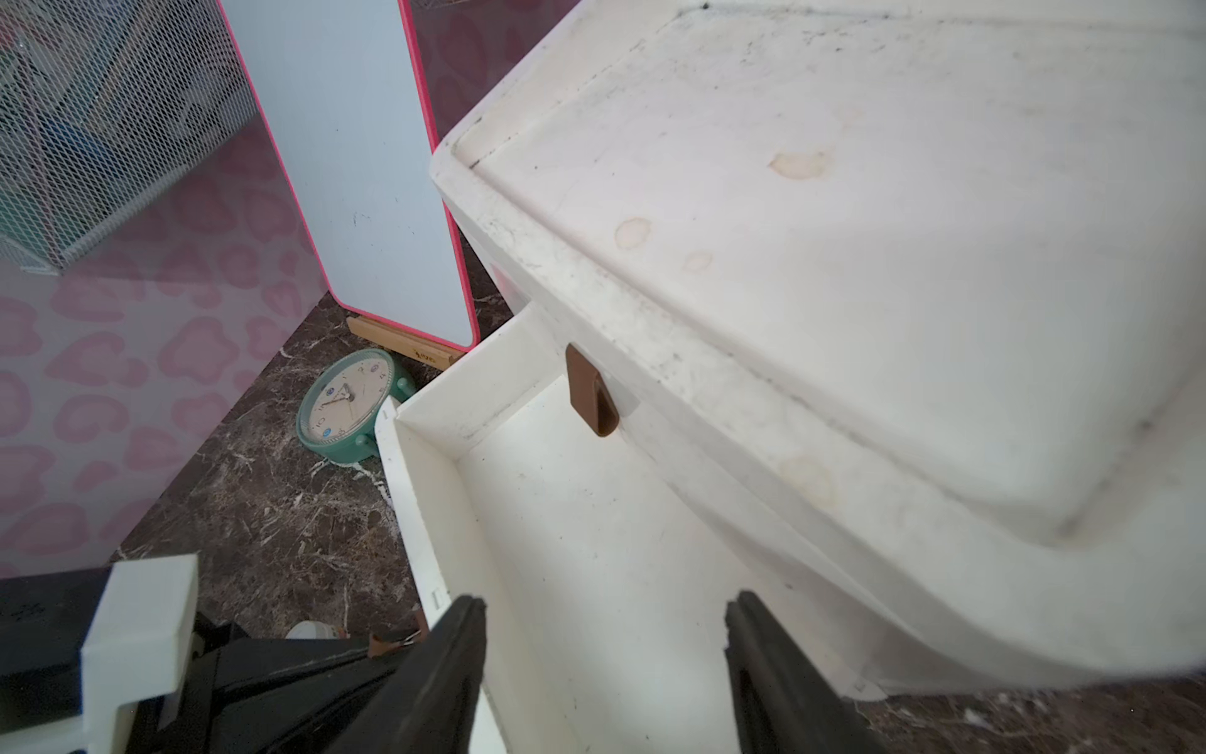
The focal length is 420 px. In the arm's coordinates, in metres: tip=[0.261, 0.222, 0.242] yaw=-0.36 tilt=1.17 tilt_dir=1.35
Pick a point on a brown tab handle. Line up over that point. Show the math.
Brown tab handle: pixel (592, 401)
Going straight down, the gripper lands at: (689, 689)
Gap right in the image: about -0.011 m
Gap up in the image: about 0.076 m
Image right, in the arm's axes = (cos(yaw), sin(yaw)) = (cos(-0.36), sin(-0.36)) = (0.936, -0.352)
Image up, in the arm's axes = (-sin(yaw), cos(yaw)) = (0.352, 0.936)
Move = gap right * image right + gap up * image up = -0.011 * (0.936, -0.352) + 0.076 * (0.352, 0.936) = (0.016, 0.075) m
New position = tip + move = (0.261, 0.222) + (0.016, 0.075) = (0.277, 0.297) m
Length of the move = sqrt(0.016^2 + 0.075^2) = 0.077 m
Lined up before moving (within 0.02 m)? 0.077 >= 0.02, so no
